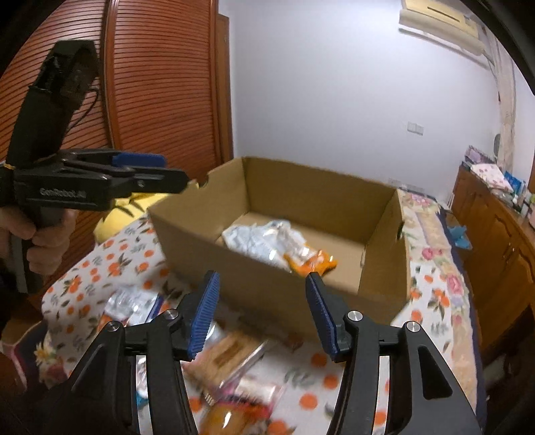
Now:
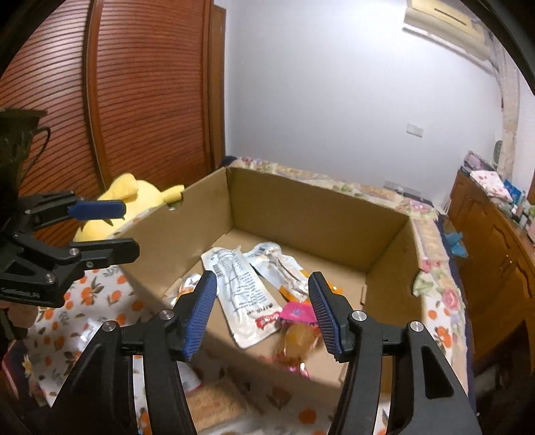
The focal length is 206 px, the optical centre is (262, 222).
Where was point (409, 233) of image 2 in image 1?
[396, 204]
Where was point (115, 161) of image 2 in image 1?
hidden
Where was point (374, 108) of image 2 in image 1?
[375, 109]
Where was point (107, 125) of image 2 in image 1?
[125, 128]
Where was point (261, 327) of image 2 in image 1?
hidden
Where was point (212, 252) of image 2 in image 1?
[232, 229]
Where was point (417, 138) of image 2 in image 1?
[418, 136]
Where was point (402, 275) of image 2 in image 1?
[390, 232]
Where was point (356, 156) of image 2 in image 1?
[360, 156]
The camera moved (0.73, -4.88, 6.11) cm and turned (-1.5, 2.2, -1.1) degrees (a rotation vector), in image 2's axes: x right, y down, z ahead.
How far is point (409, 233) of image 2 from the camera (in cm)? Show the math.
Match in image 1: (396, 204)
Lens distortion: too large to triangulate
Depth by eye ~ 21.2 cm
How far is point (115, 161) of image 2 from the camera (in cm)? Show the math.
Match in image 1: hidden, so can't triangulate
Depth by eye ~ 66.5 cm
